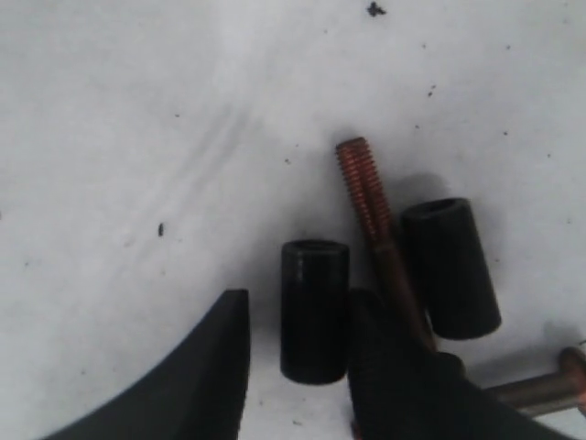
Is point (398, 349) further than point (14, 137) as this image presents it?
No

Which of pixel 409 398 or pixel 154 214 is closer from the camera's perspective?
pixel 409 398

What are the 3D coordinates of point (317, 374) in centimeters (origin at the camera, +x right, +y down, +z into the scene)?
(0.6, 4.3, 11.1)

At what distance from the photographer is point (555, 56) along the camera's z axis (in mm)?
125

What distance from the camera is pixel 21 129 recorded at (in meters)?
0.116

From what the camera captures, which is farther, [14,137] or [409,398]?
[14,137]

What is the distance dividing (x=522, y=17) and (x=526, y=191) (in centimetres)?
4.8

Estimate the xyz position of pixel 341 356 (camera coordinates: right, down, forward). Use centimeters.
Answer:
(1.2, 3.9, 11.3)

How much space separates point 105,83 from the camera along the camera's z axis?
11.7cm

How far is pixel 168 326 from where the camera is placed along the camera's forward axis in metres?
0.127

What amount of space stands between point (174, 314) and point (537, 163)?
0.111 meters

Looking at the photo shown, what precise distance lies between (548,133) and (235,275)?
9.7 centimetres

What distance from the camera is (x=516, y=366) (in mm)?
138

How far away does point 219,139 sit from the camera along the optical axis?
0.121 m

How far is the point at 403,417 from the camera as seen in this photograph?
6.7 cm

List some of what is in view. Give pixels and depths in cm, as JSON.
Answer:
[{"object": "black sleeve", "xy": [315, 311], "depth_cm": 11.0}, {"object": "threaded copper bolt", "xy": [373, 221], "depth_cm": 11.8}]

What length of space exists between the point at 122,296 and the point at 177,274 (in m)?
0.016

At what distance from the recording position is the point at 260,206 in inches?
4.90
